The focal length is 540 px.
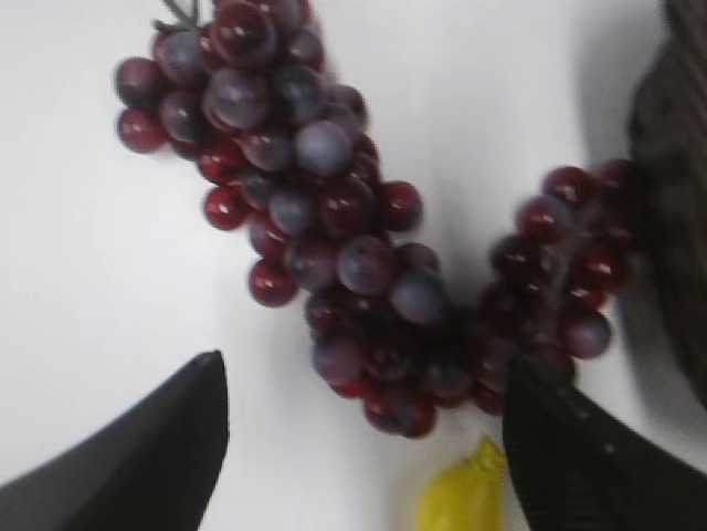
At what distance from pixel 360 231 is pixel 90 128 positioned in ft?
0.422

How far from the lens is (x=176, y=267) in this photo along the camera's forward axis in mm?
226

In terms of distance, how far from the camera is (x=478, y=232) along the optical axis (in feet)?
0.729

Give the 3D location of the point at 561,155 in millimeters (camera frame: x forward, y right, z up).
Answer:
(220, 83, 38)

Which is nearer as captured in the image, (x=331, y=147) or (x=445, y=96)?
(x=331, y=147)

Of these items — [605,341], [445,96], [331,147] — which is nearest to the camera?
[331,147]

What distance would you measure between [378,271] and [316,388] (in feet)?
0.263

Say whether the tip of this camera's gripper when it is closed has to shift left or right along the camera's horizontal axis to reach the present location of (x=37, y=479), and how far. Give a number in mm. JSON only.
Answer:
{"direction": "left", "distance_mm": 44}

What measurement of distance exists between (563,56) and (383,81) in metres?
0.072

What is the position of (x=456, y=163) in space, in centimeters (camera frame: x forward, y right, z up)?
(22.1, 4.1, 3.6)

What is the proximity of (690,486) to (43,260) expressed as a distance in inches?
9.21

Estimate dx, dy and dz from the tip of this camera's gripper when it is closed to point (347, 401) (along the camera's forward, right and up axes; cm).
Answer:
(10.7, -0.6, -3.0)

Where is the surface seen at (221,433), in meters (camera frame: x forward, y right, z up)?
(0.114, -0.028, -0.038)

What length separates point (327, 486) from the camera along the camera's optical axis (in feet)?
0.751

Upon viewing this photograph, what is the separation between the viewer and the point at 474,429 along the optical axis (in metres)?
0.226

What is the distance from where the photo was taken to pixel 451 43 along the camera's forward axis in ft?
0.719

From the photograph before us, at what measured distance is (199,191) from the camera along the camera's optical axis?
0.224m

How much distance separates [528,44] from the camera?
0.219 m

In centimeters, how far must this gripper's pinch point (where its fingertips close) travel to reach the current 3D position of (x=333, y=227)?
6.8

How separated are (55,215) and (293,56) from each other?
4.94 inches

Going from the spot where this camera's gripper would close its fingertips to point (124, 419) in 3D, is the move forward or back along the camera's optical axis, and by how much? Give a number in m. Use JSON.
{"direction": "back", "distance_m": 0.031}

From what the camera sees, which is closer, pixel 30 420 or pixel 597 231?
pixel 597 231

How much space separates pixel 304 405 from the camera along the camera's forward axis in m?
0.227

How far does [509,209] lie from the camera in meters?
0.222

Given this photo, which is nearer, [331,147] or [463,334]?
[331,147]

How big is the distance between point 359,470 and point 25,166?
186mm

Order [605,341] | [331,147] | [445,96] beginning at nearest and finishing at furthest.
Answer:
[331,147]
[605,341]
[445,96]
